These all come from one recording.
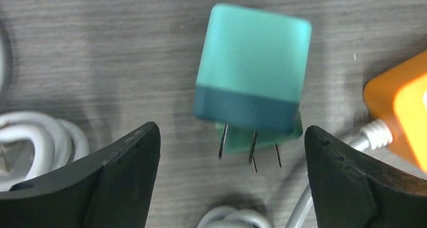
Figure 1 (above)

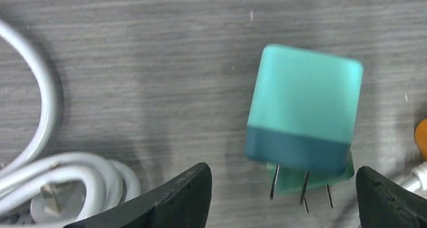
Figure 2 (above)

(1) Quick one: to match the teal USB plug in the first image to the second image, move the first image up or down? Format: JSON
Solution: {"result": "down"}
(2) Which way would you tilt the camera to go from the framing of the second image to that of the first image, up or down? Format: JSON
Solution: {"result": "down"}
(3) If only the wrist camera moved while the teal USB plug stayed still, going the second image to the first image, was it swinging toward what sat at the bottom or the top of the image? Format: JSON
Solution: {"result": "the bottom"}
